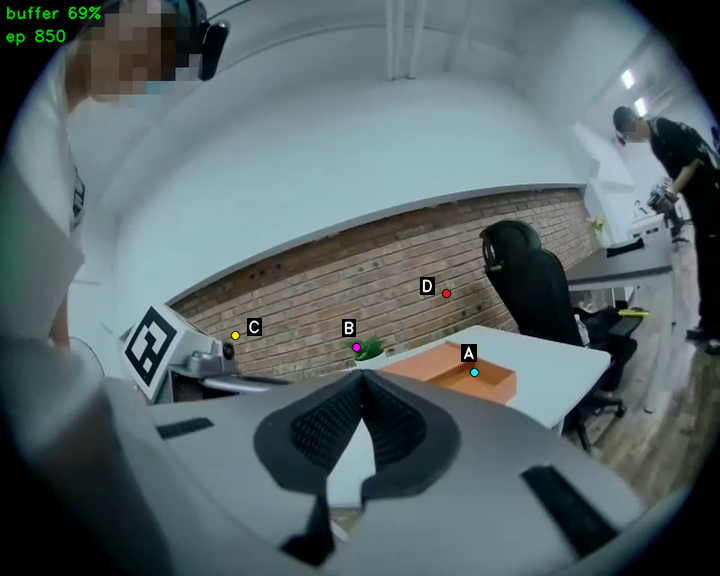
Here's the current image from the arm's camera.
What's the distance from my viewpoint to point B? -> ~55.6 cm.
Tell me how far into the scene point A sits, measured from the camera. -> ~36.4 cm.
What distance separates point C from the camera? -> ~92.5 cm.
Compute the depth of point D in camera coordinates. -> ~88.9 cm.
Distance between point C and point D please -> ~131.3 cm.
